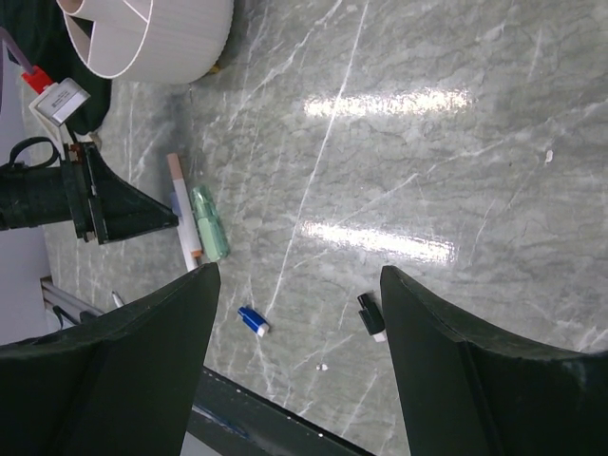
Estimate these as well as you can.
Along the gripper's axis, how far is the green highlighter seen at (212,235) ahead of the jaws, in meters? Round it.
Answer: 0.17 m more.
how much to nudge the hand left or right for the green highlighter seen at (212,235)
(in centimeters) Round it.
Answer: 10 cm to the left, more or less.
